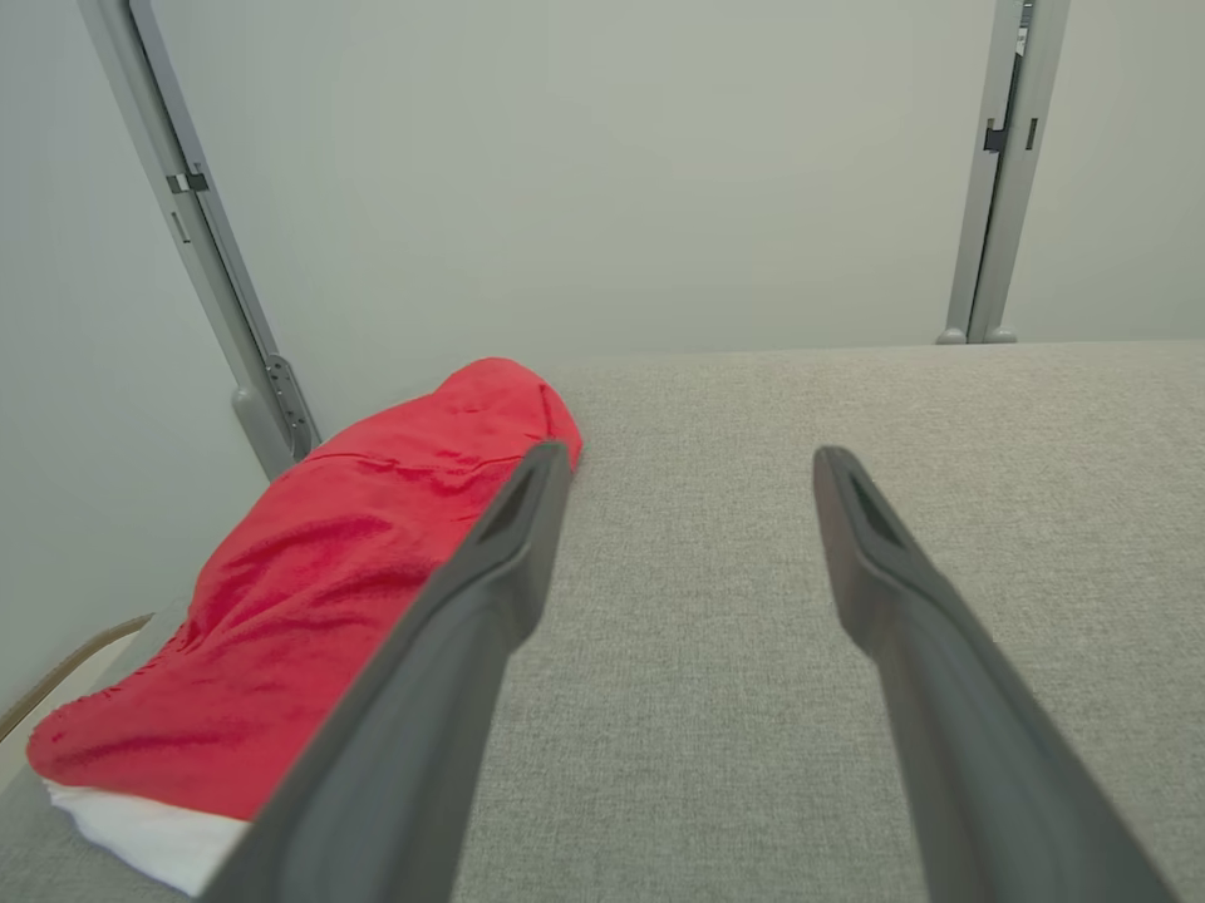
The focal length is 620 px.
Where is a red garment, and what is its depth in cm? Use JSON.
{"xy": [188, 738], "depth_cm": 20.3}
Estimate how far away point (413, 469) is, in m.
0.293
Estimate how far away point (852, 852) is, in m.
0.182
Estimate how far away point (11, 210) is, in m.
0.499
